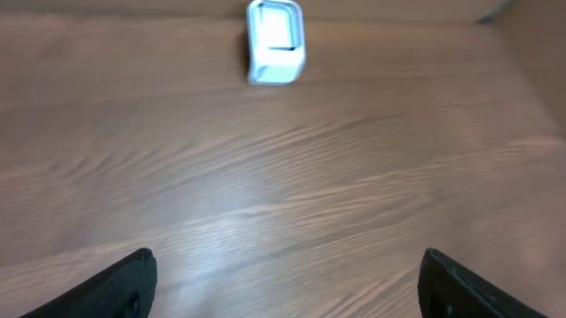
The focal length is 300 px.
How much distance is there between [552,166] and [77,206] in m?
0.992

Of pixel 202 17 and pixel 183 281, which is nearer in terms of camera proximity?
pixel 183 281

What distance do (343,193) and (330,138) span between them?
105 mm

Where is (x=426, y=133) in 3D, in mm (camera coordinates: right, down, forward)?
(304, -54, 632)

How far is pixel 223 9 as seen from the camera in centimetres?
56.9

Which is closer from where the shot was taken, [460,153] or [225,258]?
[225,258]

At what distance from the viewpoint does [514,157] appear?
69.8 centimetres

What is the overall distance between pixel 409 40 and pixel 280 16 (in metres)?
0.399

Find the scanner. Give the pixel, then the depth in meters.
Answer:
(276,41), 0.504 meters

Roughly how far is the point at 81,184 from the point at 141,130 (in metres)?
0.108

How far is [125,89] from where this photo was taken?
1.504 feet

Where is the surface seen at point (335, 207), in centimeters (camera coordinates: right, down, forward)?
(8.7, 8.0, 49.5)

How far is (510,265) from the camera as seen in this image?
1.859ft

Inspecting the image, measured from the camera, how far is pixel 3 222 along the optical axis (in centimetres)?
34.7

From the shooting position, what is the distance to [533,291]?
56.0cm

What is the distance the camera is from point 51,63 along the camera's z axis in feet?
1.434

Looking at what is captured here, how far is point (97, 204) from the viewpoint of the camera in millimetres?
385

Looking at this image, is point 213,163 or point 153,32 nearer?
point 213,163
